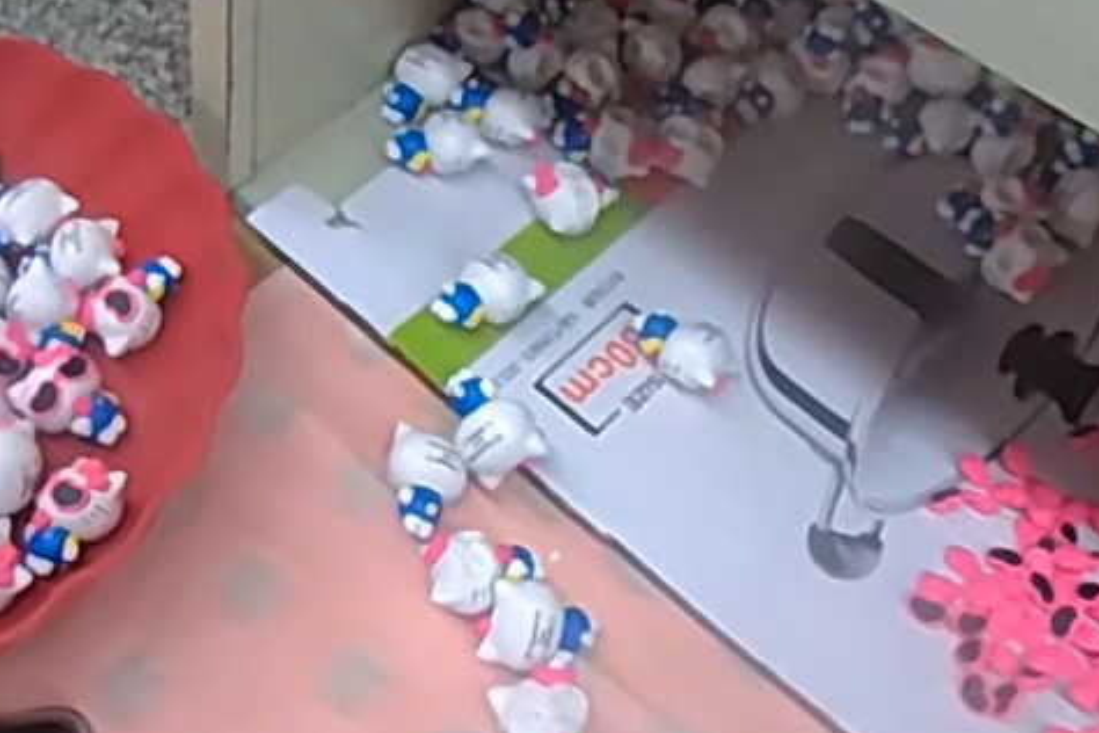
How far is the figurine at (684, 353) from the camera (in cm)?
46.2
